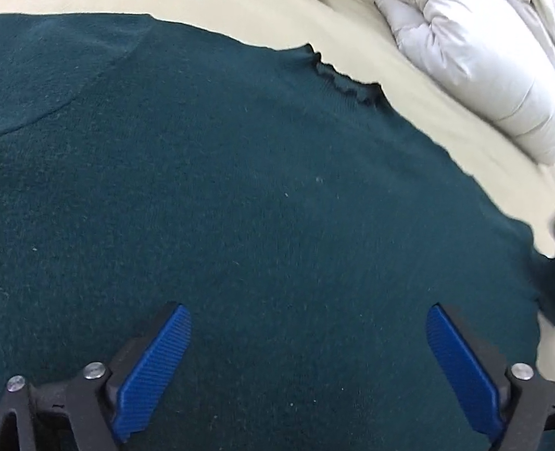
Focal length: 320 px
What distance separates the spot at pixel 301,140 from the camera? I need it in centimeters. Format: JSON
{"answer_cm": 20.4}
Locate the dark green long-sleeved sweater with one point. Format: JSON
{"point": [214, 218]}
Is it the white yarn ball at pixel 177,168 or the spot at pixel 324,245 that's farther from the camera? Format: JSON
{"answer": null}
